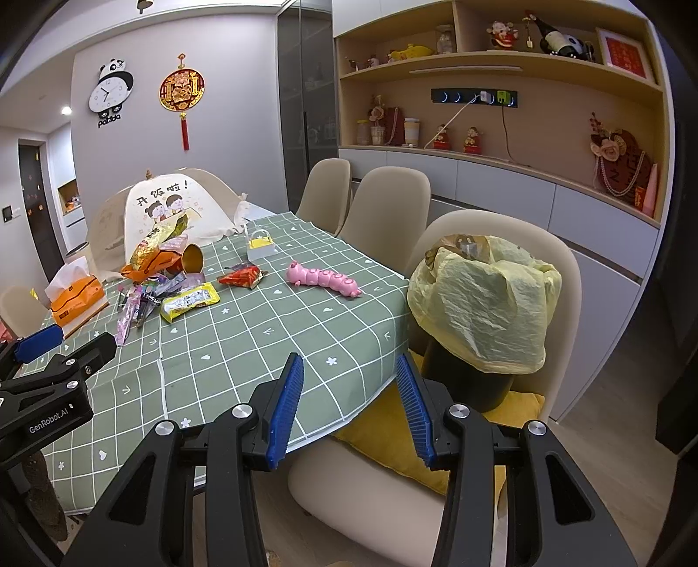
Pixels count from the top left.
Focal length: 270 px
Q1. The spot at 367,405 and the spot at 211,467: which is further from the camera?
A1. The spot at 367,405

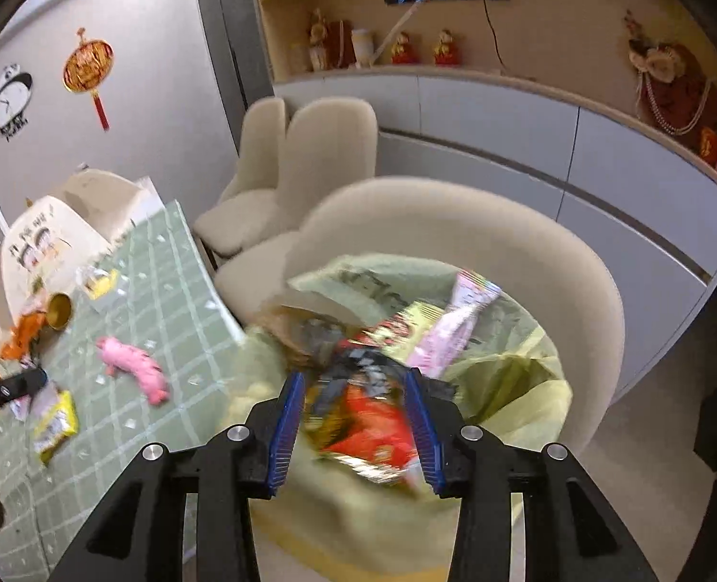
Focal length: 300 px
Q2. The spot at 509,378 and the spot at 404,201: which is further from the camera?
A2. The spot at 404,201

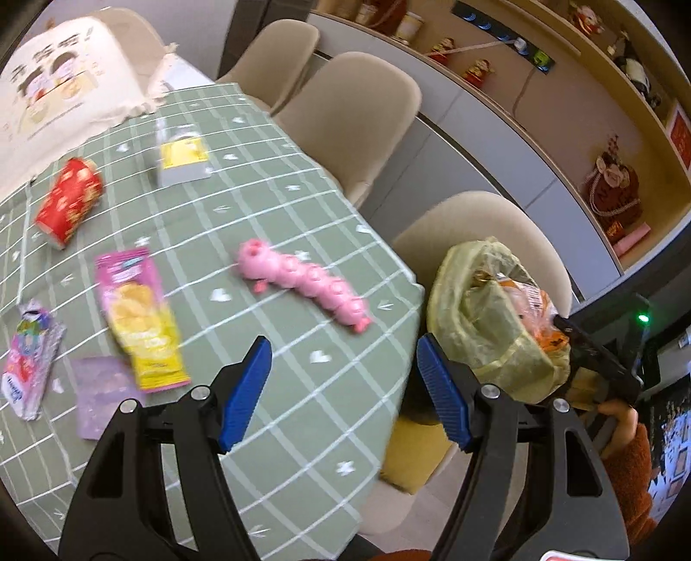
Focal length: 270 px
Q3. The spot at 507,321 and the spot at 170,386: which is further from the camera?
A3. The spot at 507,321

